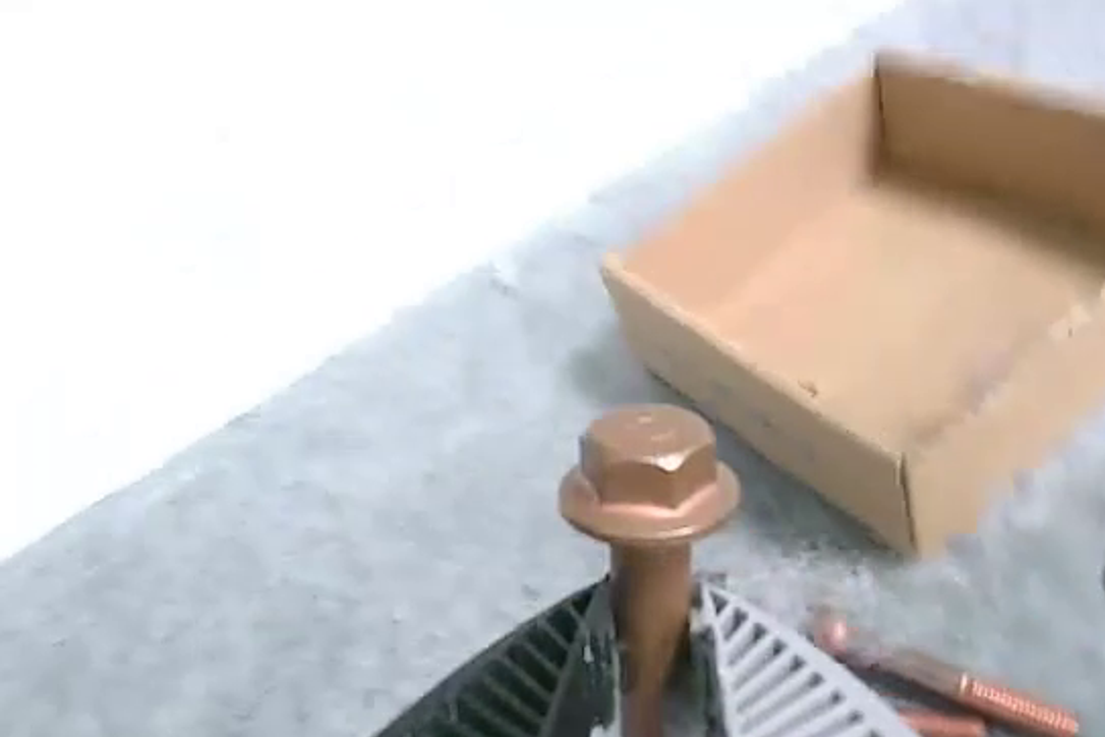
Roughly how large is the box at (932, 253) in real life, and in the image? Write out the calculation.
Real size ≈ 16.8 cm
Endpoints: (745, 436), (1088, 102)
Size in pixels = √((1088 − 745)² + (436 − 102)²) = 479 px
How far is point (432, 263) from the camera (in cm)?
46.1
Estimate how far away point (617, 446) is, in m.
0.104
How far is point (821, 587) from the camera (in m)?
0.287
